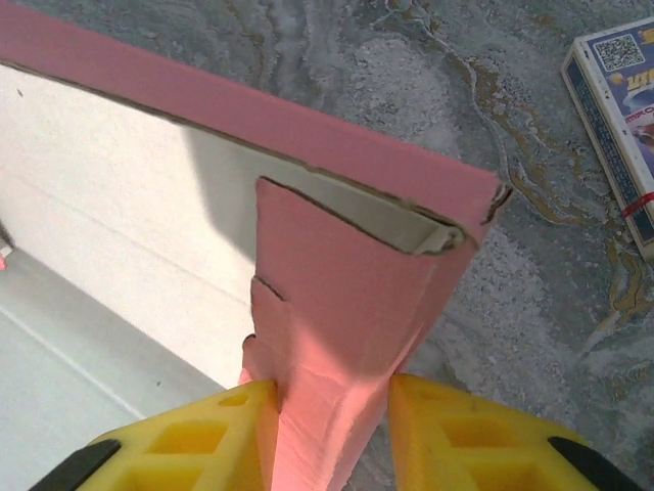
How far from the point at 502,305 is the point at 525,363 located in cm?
2.2

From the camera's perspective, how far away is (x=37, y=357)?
0.176m

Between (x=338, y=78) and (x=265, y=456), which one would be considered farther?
(x=338, y=78)

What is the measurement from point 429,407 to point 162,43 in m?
0.240

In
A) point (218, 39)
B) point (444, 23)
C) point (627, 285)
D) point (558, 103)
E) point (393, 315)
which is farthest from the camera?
point (218, 39)

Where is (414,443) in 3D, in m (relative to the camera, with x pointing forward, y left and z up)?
(0.069, -0.015, -0.034)

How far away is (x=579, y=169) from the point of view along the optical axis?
0.525 ft

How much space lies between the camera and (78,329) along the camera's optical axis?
6.99 inches

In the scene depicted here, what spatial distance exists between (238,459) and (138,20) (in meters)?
0.262

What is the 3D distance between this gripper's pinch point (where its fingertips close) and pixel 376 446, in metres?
0.070

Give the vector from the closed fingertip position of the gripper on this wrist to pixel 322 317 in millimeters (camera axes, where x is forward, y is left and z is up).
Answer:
(-22, 2, 23)

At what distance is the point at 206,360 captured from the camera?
15.2cm

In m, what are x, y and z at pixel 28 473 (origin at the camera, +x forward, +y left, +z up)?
(0.165, 0.125, -0.094)

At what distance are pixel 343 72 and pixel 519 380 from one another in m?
0.157

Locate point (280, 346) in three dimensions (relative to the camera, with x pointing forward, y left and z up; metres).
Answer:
(0.084, 0.010, -0.021)

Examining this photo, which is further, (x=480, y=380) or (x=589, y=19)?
(x=589, y=19)

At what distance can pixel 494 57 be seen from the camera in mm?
181

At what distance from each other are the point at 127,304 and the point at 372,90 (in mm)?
144

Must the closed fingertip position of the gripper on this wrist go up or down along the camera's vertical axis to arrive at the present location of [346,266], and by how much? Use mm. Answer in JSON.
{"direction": "up", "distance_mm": 32}

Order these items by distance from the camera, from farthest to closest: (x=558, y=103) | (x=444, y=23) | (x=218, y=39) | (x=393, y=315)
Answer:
(x=218, y=39) > (x=444, y=23) > (x=558, y=103) > (x=393, y=315)

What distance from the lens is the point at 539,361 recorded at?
0.475 ft

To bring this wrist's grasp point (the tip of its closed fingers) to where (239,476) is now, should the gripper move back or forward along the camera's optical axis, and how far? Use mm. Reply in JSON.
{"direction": "back", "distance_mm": 32}

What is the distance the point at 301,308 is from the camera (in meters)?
0.074

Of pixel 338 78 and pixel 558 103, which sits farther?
pixel 338 78

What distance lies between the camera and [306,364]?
0.081 meters

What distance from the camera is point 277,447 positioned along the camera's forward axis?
4.29 inches

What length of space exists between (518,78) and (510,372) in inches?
4.96
